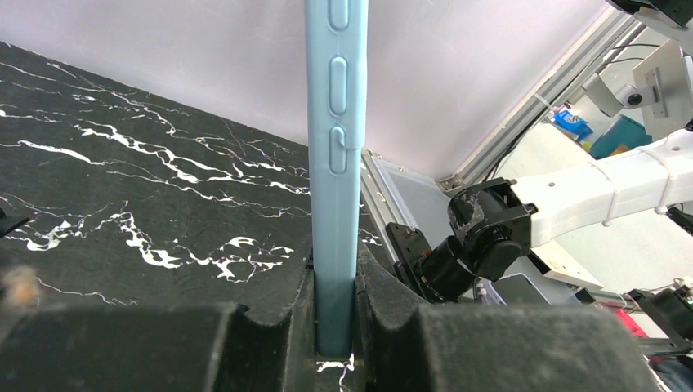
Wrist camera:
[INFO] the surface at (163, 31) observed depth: 41 centimetres
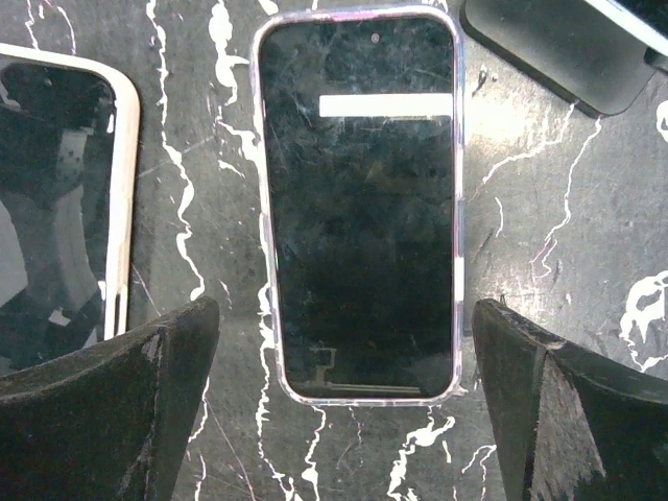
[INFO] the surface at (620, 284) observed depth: 17 centimetres
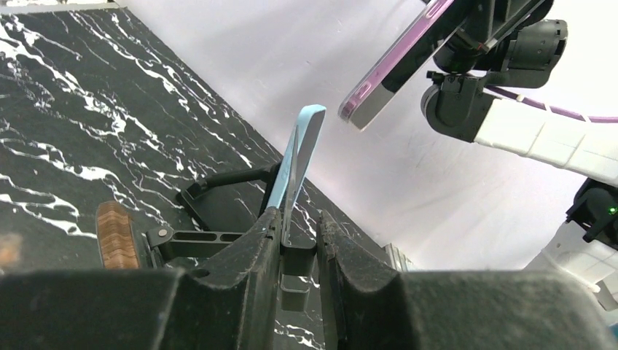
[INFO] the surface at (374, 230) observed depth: 73 centimetres
